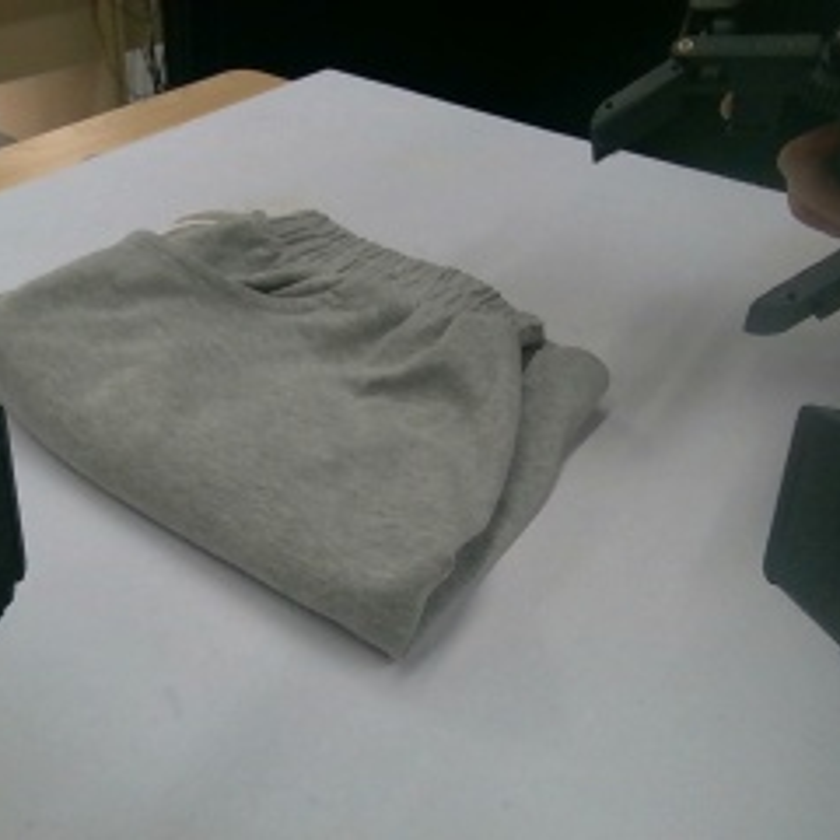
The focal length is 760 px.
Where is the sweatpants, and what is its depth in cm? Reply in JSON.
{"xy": [288, 411], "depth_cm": 28.9}
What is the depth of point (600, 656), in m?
0.243
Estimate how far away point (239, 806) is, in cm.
20.3
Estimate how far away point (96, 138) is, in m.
0.588
